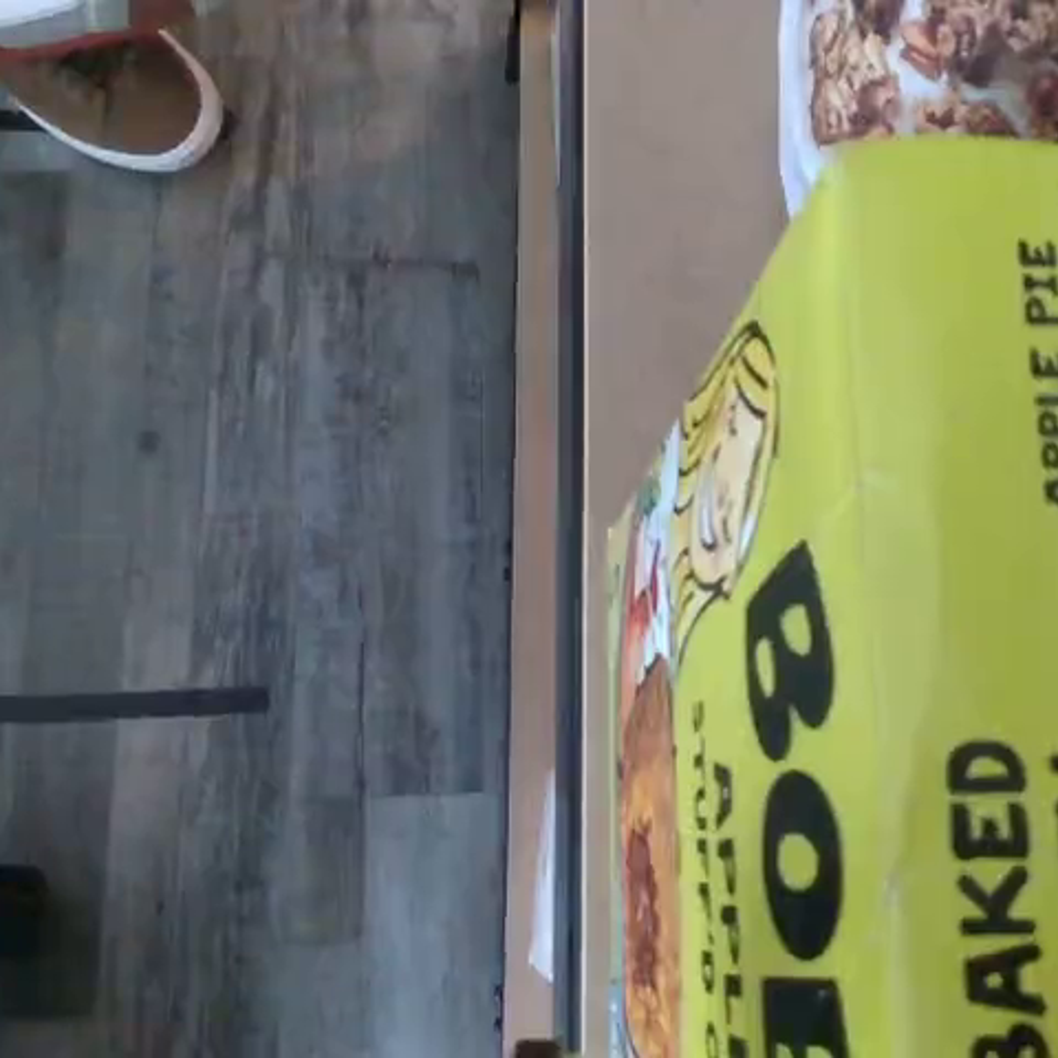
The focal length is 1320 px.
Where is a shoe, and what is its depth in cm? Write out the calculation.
Pixel: (135, 104)
Opposite edges: (42, 129), (216, 90)
Size in the image = √((216 - 42)² + (129 - 90)²) = 178 px
Physical size ≈ 13.4 cm
Depth = focal length × physical size / size in the image = 1320 × 13.4 / 178 = 99.4 cm
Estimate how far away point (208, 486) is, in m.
1.000
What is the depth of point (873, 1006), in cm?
11.8
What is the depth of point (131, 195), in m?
1.055
